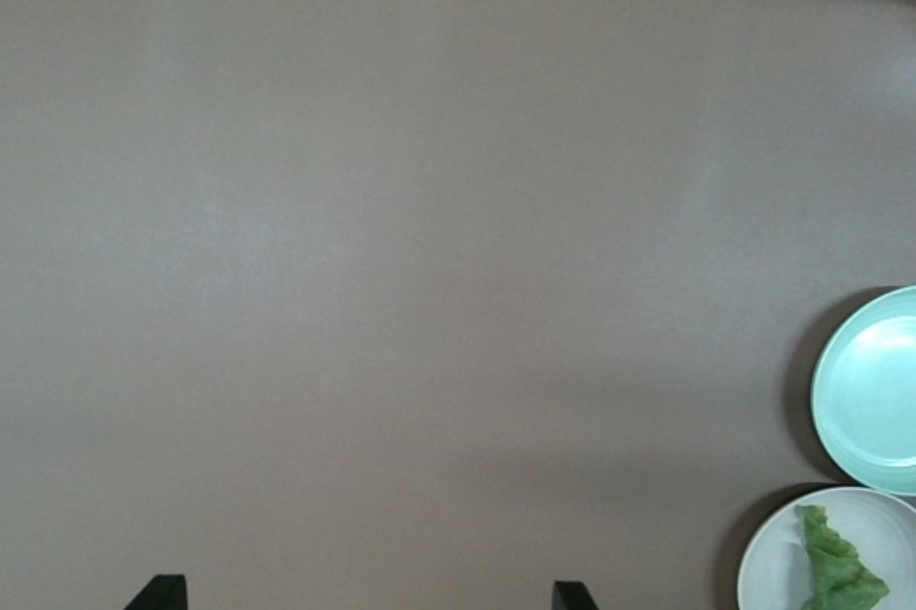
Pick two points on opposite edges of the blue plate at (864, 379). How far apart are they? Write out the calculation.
Actual size ≈ 16.6 cm
Edge pixels: (864, 307), (864, 483)
Apparent size = 483 - 307 = 176 px
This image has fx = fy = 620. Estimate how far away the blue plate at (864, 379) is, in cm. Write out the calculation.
Depth = focal length × actual size / apparent size = 620 × 16.6 / 176 = 58.5 cm
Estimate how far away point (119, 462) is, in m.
0.615
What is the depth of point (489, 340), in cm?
59.3
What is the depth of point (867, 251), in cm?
57.7
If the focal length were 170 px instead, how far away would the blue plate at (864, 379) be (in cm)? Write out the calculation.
Depth = focal length × actual size / apparent size = 170 × 16.6 / 176 = 16.0 cm
